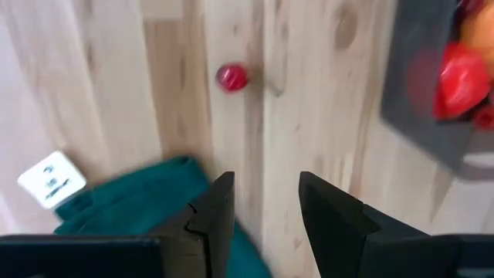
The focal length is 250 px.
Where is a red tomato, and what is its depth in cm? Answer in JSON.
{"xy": [464, 87], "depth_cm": 17.0}
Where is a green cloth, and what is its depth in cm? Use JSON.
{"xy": [131, 204], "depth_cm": 21.3}
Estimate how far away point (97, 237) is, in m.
0.035
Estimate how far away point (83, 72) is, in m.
0.184
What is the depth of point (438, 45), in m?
0.154
